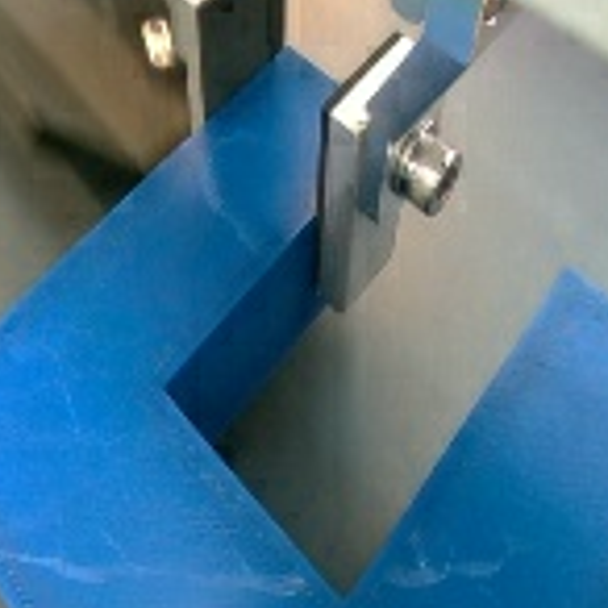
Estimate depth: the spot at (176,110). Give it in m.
Approximately 0.194m.

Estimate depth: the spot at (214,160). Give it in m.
Approximately 0.144m.

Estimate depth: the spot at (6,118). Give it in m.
Approximately 0.151m.

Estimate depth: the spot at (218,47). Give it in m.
Approximately 0.143m.

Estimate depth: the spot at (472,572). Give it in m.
Approximately 0.102m.

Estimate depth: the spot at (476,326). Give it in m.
Approximately 0.172m.

